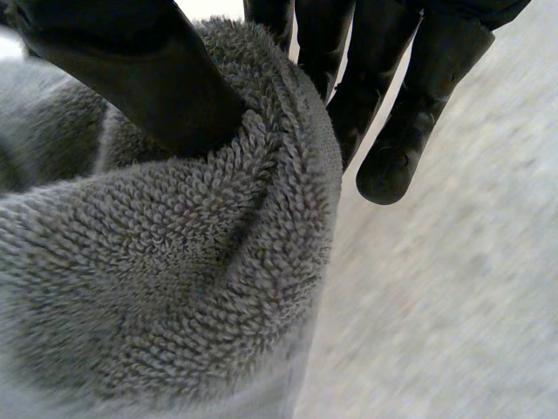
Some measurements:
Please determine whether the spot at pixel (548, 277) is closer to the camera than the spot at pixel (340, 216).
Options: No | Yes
Yes
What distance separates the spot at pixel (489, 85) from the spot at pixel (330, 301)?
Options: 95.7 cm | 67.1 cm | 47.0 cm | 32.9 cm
47.0 cm
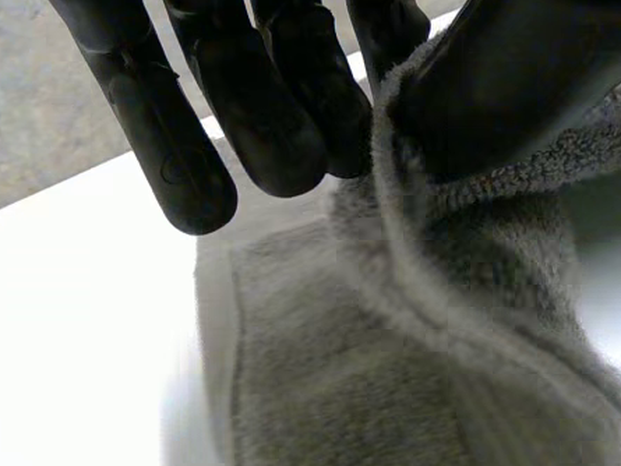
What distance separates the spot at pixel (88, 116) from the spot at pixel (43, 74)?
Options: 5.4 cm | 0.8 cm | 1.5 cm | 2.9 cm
5.4 cm
